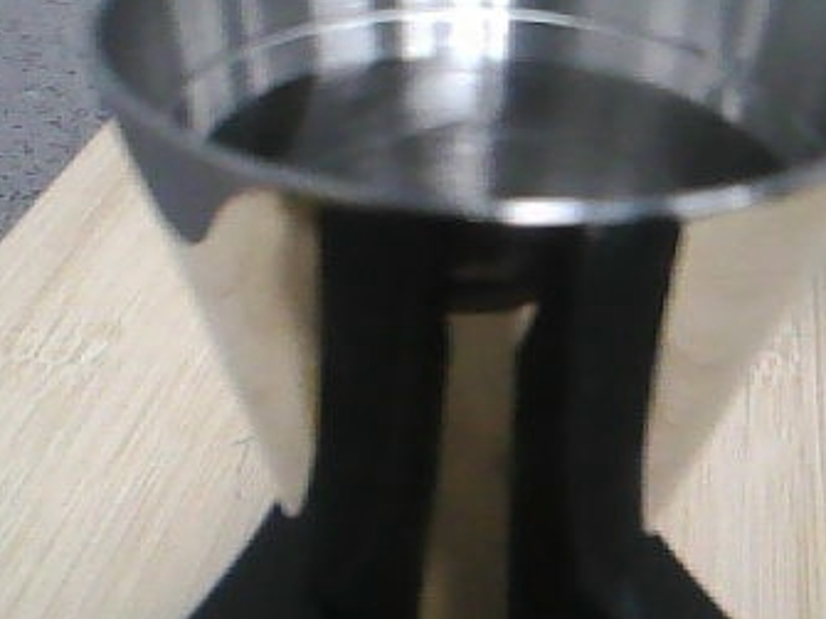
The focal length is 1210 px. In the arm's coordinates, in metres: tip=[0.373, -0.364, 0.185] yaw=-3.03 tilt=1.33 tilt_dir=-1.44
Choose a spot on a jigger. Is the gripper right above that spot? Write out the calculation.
Jigger: pixel (496, 166)
Where the gripper would land: (453, 543)
Error right in the image ≈ 0.005 m
Error up in the image ≈ 0.002 m
Image right, in the arm's axes = (cos(yaw), sin(yaw)) = (cos(-3.03), sin(-3.03)) = (-0.994, -0.111)
Image up, in the arm's axes = (-sin(yaw), cos(yaw)) = (0.111, -0.994)
Move = error right * image right + error up * image up = 0.005 * (-0.994, -0.111) + 0.002 * (0.111, -0.994) = (-0.005, -0.003) m
Target = tip + move = (0.373, -0.364) + (-0.005, -0.003) = (0.368, -0.367) m
Distance to move = sqrt((-0.005)^2 + (-0.003)^2) = 0.006 m
Lined up (within 0.02 m)? 0.006 < 0.02, so yes
